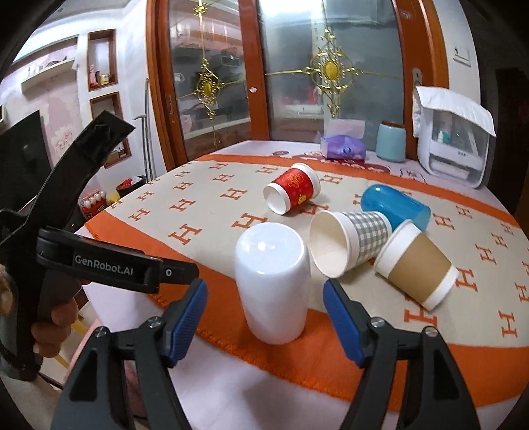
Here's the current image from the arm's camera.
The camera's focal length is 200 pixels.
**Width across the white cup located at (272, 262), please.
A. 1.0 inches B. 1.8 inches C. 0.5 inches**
B

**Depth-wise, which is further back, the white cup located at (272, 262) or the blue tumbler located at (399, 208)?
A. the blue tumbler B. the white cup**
A

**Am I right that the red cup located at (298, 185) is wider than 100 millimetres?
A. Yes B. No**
B

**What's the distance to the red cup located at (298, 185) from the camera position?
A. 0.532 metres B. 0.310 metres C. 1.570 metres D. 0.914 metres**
B

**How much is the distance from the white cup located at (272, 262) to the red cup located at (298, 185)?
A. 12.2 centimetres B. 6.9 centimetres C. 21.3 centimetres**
C

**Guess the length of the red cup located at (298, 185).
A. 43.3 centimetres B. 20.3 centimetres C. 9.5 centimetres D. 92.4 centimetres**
C

